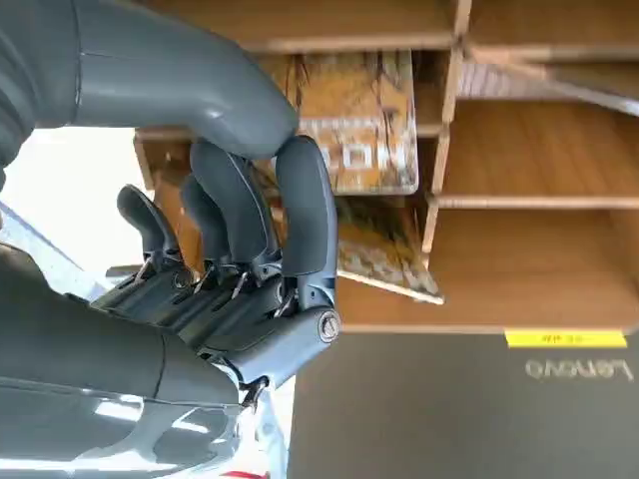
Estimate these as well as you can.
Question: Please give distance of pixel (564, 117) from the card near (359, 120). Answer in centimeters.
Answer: approx. 10.5 cm

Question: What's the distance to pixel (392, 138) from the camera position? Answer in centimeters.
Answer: approx. 14.4 cm

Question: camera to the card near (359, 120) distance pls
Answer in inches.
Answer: approx. 5.7 in

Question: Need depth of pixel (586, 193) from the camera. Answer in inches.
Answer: approx. 6.5 in

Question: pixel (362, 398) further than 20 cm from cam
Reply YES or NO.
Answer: YES

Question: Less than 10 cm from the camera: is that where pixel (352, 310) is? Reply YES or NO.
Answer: NO

